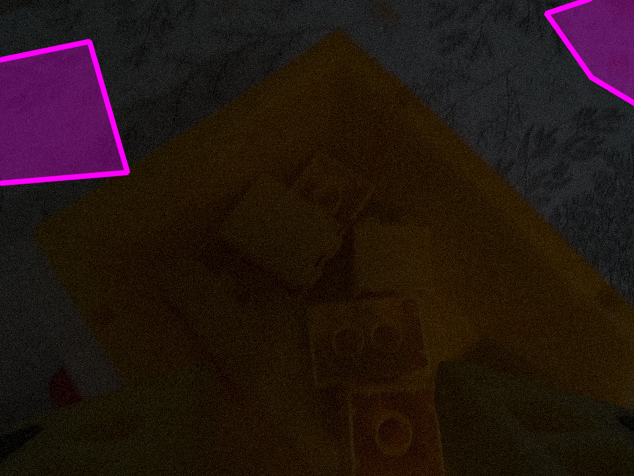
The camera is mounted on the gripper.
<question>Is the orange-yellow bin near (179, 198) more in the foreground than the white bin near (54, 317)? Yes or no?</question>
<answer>No</answer>
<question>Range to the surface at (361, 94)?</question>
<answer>5.4 in</answer>
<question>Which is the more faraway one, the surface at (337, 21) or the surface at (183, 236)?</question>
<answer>The surface at (337, 21)</answer>
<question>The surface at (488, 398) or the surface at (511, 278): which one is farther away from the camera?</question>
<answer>The surface at (511, 278)</answer>
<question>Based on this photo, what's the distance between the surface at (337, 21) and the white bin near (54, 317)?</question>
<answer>8.3 in</answer>
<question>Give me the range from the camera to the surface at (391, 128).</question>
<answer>5.4 in</answer>
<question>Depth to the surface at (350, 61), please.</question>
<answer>5.3 in</answer>
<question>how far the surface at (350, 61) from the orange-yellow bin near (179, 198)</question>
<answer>3.0 in</answer>
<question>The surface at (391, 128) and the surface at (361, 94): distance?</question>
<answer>0.6 in</answer>
